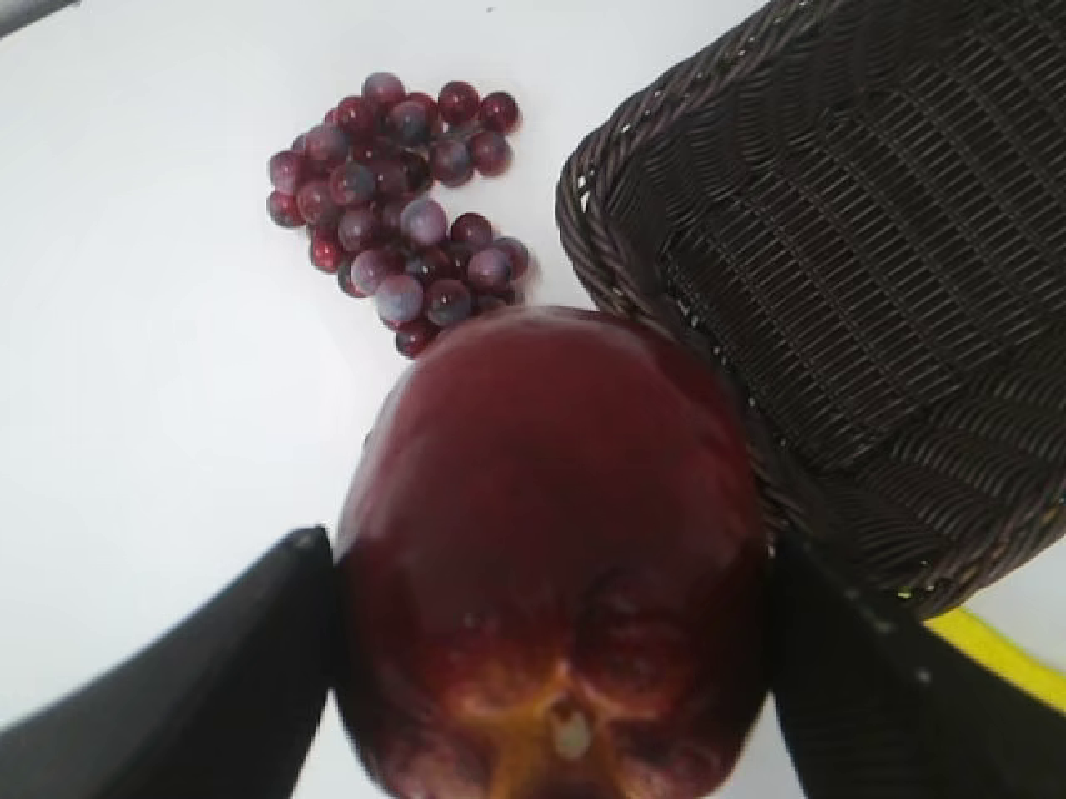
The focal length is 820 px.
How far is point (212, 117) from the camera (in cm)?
38.2
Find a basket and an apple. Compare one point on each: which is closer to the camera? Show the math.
Basket: pixel (826, 203), depth ≈ 35.3 cm
Apple: pixel (553, 536), depth ≈ 9.8 cm
Comparison: 9.8 < 35.3
Closer: apple
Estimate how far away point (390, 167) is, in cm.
33.9
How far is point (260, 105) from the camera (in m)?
0.382
